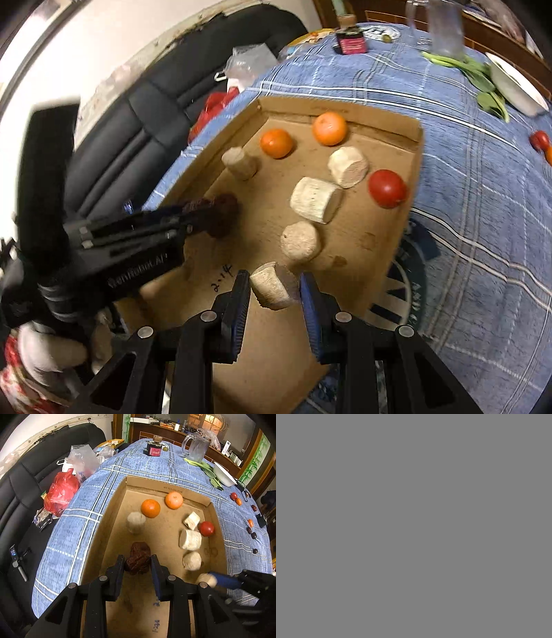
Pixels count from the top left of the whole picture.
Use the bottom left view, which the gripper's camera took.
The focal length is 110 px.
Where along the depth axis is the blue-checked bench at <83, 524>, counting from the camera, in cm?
I'd estimate 16.8 cm.
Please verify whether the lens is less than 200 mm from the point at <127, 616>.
Yes.
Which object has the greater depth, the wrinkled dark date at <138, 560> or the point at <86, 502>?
My answer is the point at <86, 502>.
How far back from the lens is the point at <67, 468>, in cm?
Around 50.2 cm.
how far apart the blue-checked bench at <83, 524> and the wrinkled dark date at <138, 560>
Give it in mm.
Just about 120 mm.
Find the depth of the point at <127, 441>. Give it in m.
Roughly 0.976 m.
